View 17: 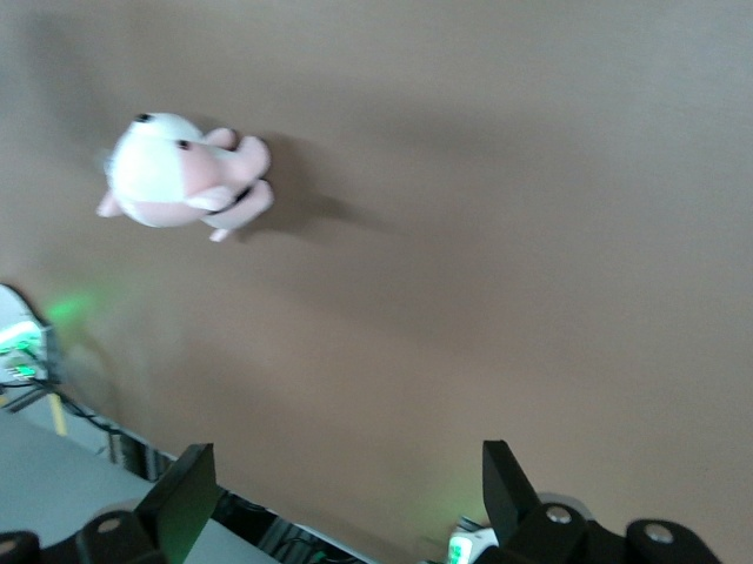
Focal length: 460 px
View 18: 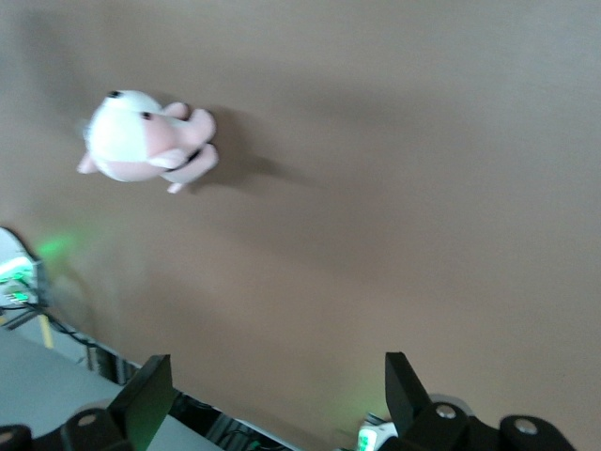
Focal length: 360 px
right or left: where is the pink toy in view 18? left
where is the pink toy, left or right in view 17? left
